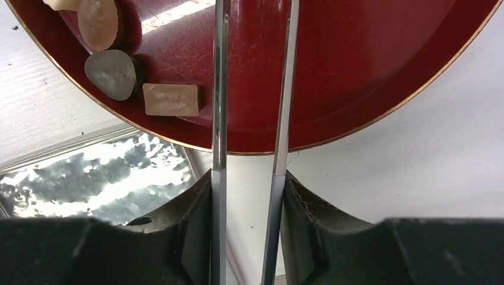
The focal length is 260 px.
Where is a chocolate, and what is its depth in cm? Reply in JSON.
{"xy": [112, 71], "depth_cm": 16.3}
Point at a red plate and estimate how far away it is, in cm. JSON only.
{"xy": [378, 46], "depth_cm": 16.9}
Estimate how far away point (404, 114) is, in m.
0.184
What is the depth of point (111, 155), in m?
0.202
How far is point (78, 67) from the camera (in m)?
0.165
